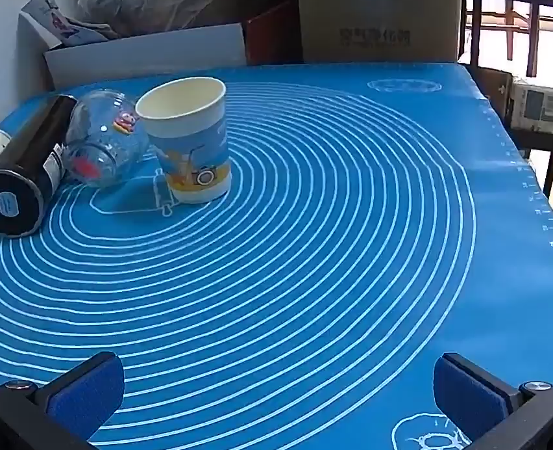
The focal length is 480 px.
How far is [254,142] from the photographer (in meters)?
0.47

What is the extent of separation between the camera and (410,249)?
31.8cm

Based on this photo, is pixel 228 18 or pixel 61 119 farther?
pixel 228 18

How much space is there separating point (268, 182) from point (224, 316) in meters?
0.15

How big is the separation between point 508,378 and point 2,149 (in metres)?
0.44

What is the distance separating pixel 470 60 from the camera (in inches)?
28.10

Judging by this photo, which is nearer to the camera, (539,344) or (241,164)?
(539,344)

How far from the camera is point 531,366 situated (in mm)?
225

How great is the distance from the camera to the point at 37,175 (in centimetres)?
37.4

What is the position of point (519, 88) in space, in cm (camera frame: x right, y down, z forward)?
(39.9, -22.9, 70.7)

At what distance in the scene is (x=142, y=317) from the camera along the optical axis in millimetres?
292

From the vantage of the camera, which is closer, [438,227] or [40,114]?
[438,227]

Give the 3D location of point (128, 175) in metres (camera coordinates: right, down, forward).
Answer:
(-0.140, -0.047, 0.443)

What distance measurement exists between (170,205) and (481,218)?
0.810 ft

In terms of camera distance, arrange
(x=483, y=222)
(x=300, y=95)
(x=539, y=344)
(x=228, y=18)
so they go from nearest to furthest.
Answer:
(x=539, y=344)
(x=483, y=222)
(x=300, y=95)
(x=228, y=18)

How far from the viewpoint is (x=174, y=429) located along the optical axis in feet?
0.73

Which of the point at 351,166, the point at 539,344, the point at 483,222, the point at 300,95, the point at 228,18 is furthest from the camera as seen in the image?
the point at 228,18

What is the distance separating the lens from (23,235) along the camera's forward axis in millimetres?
383

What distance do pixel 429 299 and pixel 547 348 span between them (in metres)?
0.08

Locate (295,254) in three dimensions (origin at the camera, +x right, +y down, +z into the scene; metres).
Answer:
(0.013, 0.020, 0.326)

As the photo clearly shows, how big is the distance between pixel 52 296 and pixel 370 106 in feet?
1.25

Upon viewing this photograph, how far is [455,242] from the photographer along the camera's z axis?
1.043 ft

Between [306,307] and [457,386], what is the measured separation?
0.18 m
